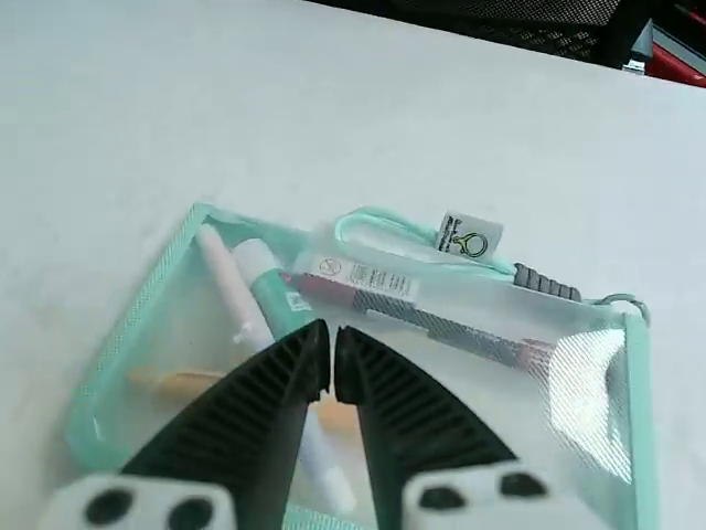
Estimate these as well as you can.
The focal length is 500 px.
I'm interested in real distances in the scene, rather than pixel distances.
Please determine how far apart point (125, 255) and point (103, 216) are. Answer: Somewhere around 3.0 centimetres.
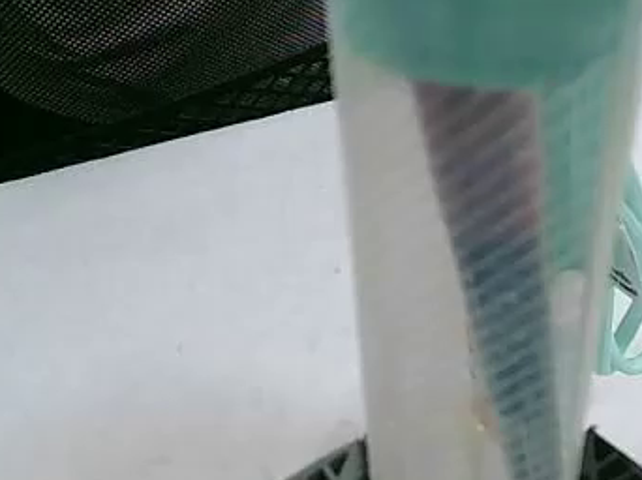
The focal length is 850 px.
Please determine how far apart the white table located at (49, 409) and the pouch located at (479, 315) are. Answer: Somewhere around 25.2 centimetres.
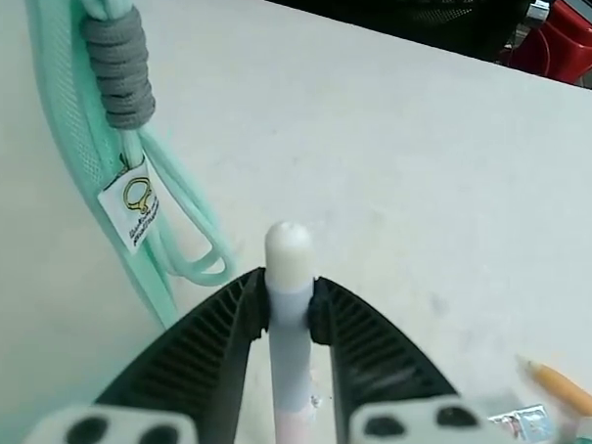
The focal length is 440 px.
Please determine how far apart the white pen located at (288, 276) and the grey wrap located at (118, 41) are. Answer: Somewhere around 7.7 centimetres.
